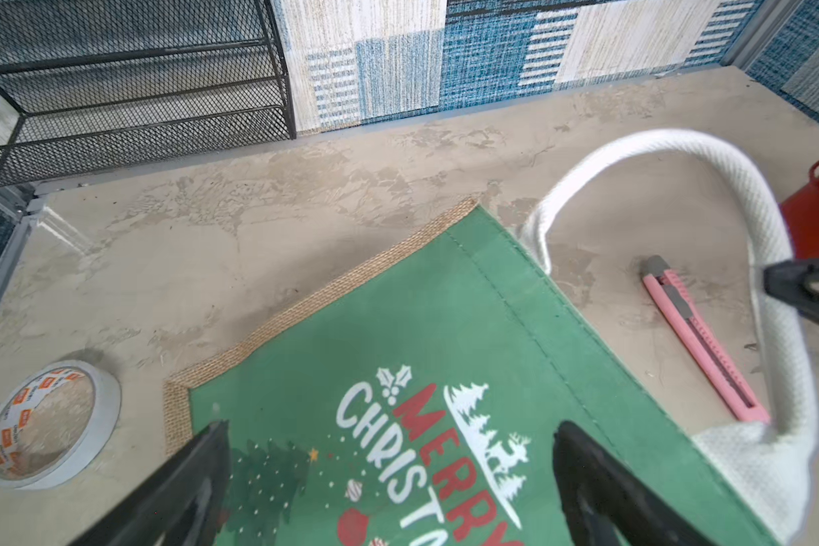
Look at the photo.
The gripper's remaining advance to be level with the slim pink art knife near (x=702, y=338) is 0.186 m.
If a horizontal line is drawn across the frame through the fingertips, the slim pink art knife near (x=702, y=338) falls above it.
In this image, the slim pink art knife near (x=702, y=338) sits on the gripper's right.
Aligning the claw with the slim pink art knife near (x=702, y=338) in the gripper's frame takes 0.298 m to the right and 0.131 m down.
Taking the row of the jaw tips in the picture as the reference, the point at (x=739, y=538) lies below it.
